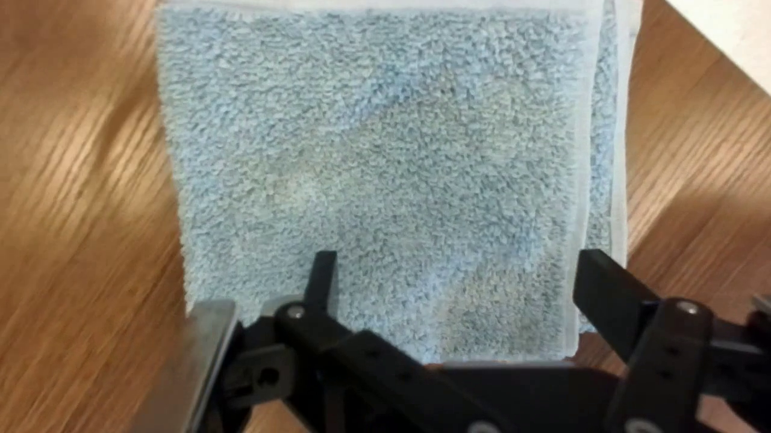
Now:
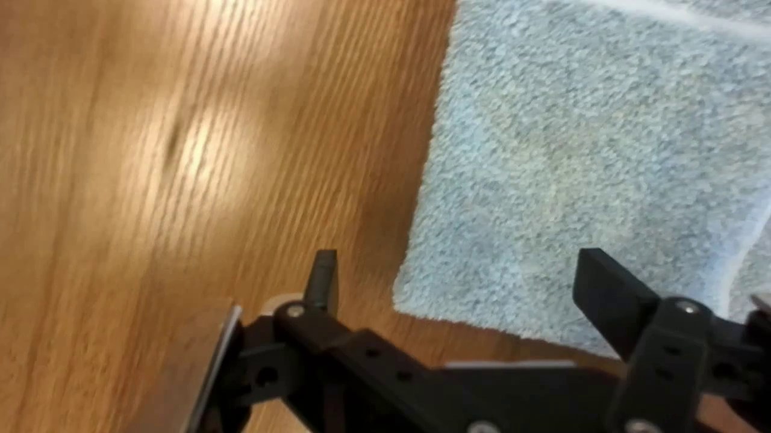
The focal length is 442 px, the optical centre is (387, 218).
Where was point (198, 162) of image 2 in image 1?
out of view
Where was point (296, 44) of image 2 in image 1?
hidden
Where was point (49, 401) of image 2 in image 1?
out of view
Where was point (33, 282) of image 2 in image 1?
out of view
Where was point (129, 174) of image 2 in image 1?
out of view
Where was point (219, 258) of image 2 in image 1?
out of view
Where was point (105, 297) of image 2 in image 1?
out of view
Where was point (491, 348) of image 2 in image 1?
out of view
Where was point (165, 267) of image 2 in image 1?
out of view
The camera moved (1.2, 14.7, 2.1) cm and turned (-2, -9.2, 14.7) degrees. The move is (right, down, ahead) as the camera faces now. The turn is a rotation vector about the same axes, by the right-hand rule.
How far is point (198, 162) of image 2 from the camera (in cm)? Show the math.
In image 1: out of view, so can't triangulate
Estimated depth: about 19.7 cm
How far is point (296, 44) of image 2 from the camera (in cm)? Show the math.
In image 1: hidden, so can't triangulate
Estimated depth: about 18.6 cm
